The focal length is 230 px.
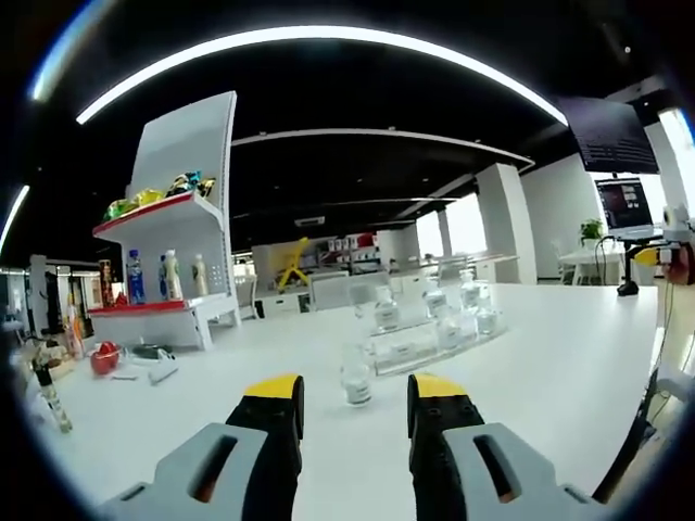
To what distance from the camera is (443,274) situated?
9.009ft

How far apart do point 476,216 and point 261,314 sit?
4.879m

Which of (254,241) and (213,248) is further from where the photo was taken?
(254,241)

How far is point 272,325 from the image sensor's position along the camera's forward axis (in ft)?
3.110

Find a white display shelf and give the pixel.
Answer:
(179,255)

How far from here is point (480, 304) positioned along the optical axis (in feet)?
1.561

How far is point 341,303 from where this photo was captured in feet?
4.180

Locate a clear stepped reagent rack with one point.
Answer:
[434, 337]

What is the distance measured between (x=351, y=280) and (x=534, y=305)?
3.209 ft

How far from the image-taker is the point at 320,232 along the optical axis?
5.965 m

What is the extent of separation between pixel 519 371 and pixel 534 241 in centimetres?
560.5

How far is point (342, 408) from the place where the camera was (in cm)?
29.3

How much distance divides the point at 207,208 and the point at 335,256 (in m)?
4.709

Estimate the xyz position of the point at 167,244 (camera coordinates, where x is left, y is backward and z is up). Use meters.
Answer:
(0.885, -0.815, 0.094)

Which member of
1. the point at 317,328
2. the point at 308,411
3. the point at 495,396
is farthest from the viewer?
the point at 317,328

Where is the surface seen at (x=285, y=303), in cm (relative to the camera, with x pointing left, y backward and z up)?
(75.8, -239.4, -42.3)

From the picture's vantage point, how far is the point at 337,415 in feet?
0.908

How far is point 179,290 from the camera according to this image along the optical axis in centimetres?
62.5

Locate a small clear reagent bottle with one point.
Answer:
[356,382]

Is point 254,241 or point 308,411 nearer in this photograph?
point 308,411
